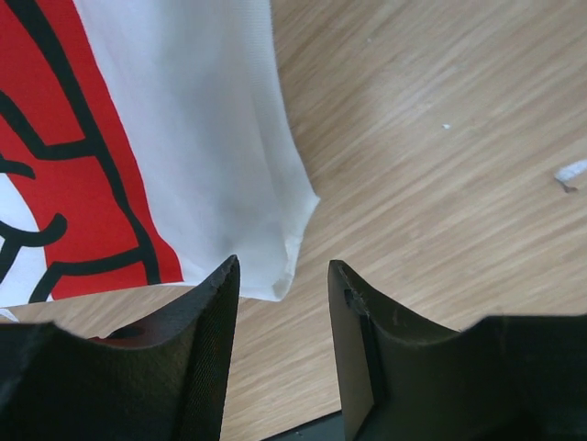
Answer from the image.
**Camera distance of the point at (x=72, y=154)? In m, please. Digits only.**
0.170

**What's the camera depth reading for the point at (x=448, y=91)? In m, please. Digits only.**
0.144

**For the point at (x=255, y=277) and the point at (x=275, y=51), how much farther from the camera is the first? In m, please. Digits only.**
0.054

